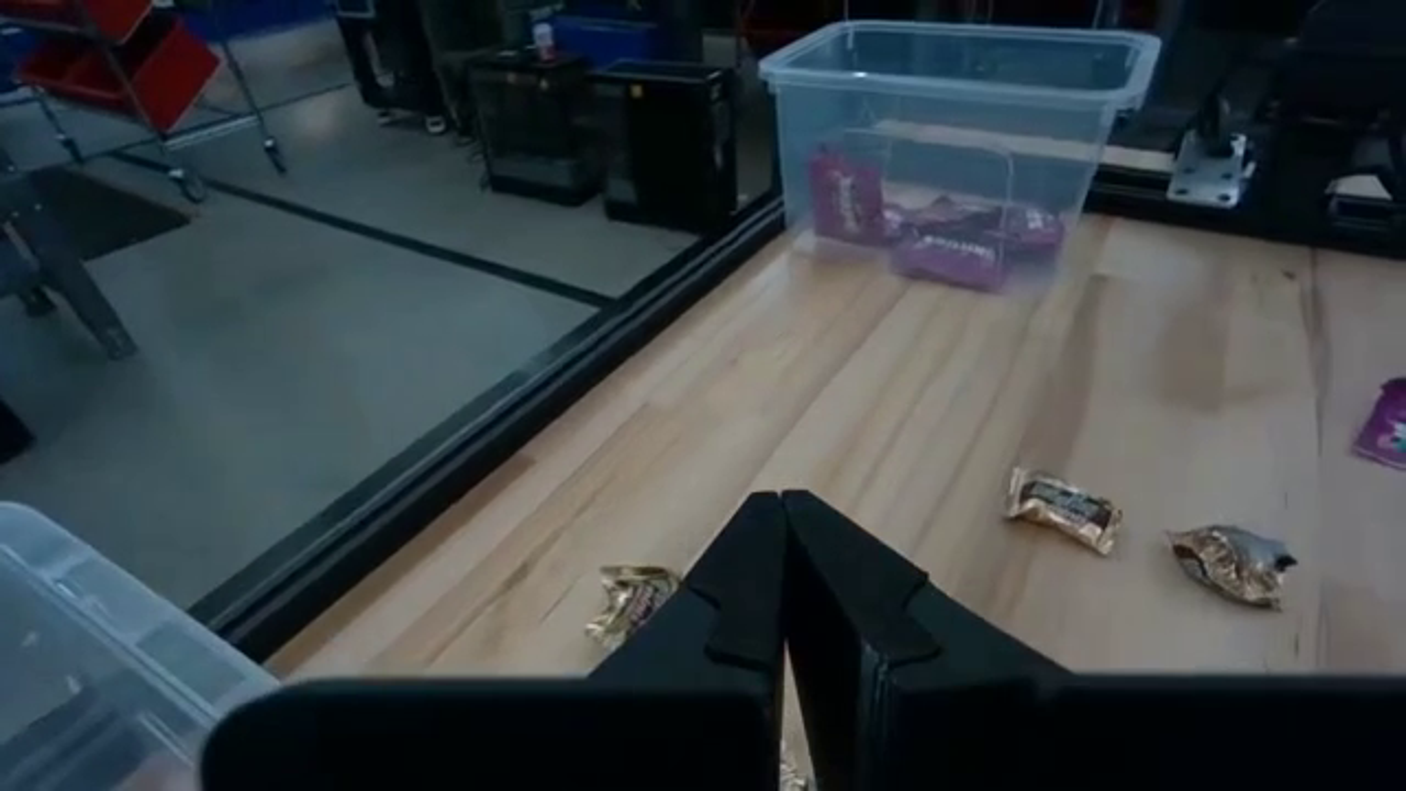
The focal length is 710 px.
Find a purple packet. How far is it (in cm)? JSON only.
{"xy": [958, 262], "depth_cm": 52.8}
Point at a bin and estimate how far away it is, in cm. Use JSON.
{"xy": [945, 119], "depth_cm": 46.6}
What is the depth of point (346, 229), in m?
2.817
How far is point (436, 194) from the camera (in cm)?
306.1
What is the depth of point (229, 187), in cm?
327.2
